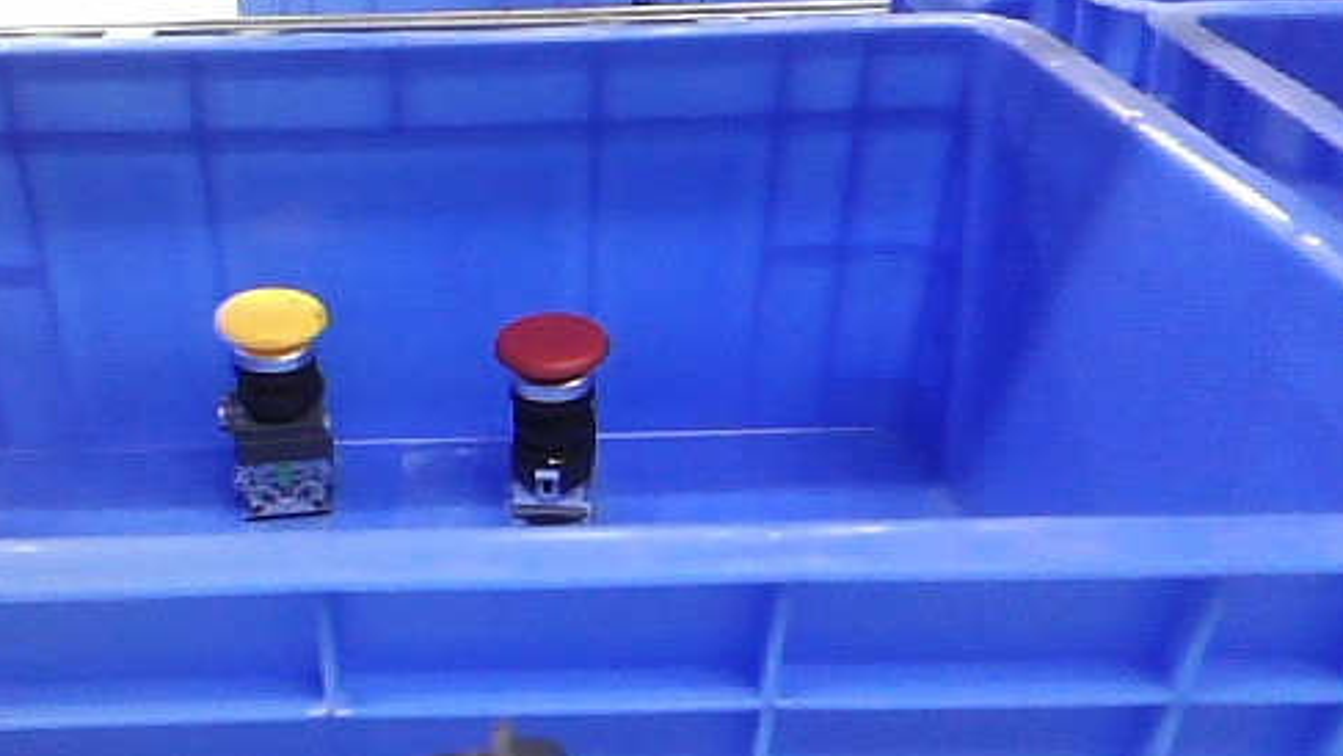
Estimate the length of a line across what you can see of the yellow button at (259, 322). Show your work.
Real size: about 3.6 cm
Opposite edges: (216, 322), (326, 322)
Apparent size = 326 - 216 = 110 px
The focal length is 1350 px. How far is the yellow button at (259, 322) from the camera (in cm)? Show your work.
Depth = focal length * real size / apparent size = 1350 * 3.6 / 110 = 44.2 cm
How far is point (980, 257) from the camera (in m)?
0.445
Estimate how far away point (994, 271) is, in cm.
43.6
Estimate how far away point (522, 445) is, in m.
0.447
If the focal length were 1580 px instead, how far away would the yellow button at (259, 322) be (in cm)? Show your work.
Depth = focal length * real size / apparent size = 1580 * 3.6 / 110 = 51.7 cm
